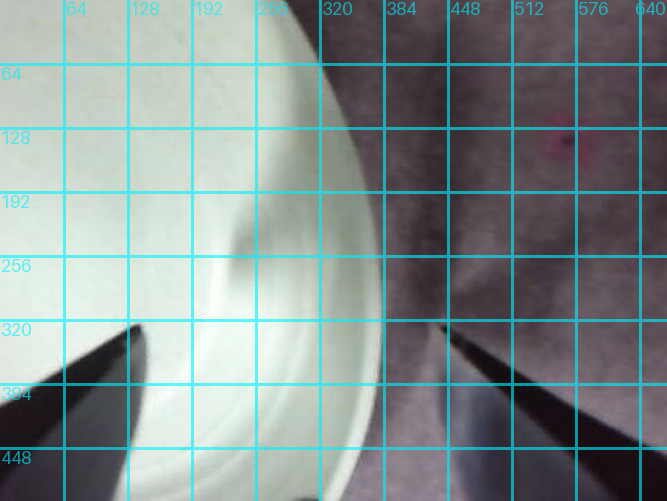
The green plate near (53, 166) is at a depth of 0.165 metres.
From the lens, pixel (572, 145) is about 0.129 metres away.
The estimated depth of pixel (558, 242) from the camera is 0.135 metres.
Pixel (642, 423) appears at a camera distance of 0.140 metres.
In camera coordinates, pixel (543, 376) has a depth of 0.144 metres.
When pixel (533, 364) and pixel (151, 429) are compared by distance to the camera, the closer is pixel (533, 364).
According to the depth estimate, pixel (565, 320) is 0.139 metres from the camera.
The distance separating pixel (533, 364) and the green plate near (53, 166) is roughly 0.130 metres.
